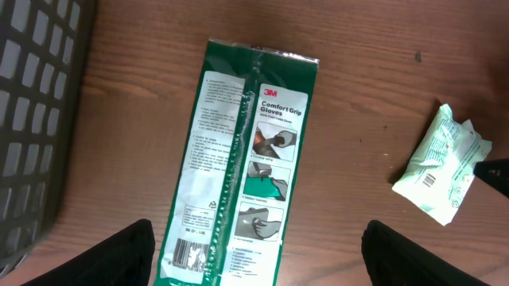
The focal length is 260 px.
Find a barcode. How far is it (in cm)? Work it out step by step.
Pixel: (189, 253)
Endpoints: (174, 252), (205, 259)
Size in pixels = sqrt((205 - 174)^2 + (259 - 252)^2) = 32 px
Physical size ≈ 3.4 cm
Distance = focal length * physical size / size in pixels = 260 * 3.4 / 32 = 27.6 cm
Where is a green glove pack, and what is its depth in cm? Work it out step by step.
Pixel: (221, 249)
Endpoints: (182, 161), (295, 183)
Size in pixels = sqrt((295 - 182)^2 + (183 - 161)^2) = 115 px
Physical size ≈ 13.1 cm
Distance = focal length * physical size / size in pixels = 260 * 13.1 / 115 = 29.6 cm
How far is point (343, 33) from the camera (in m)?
0.333
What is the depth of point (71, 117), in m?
0.288
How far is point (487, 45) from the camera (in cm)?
35.2
